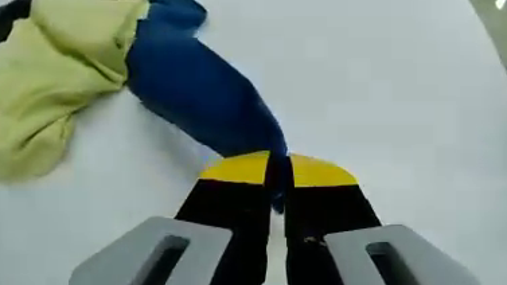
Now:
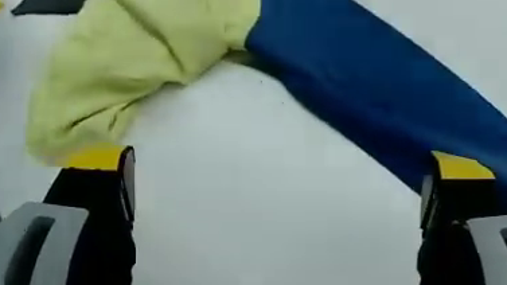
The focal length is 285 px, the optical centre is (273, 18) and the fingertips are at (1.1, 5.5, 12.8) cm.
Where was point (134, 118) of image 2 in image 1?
[76, 128]
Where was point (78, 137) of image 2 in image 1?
[35, 149]
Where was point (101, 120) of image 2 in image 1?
[53, 131]
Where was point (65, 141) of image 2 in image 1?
[23, 155]
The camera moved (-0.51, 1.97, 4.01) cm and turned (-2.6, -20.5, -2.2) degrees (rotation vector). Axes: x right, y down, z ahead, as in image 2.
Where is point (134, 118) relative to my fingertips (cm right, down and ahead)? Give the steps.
In image 1: (76, 128)
Lens distortion: too large to triangulate
Depth by eye ≈ 20.1 cm
Right of the camera ≈ -11.3 cm
Down from the camera ≈ 8.1 cm
Offset = (right, down, depth) − fingertips = (-11.3, 8.1, 20.1) − (1.1, 5.5, 12.8) = (-12.4, 2.6, 7.3) cm
If I closed now, would that point be between the fingertips? no
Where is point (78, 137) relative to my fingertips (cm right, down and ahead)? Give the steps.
In image 1: (35, 149)
Lens distortion: too large to triangulate
Depth by eye ≈ 17.6 cm
Right of the camera ≈ -15.8 cm
Down from the camera ≈ 9.7 cm
Offset = (right, down, depth) − fingertips = (-15.8, 9.7, 17.6) − (1.1, 5.5, 12.8) = (-16.9, 4.2, 4.8) cm
If I closed now, would that point be between the fingertips? no
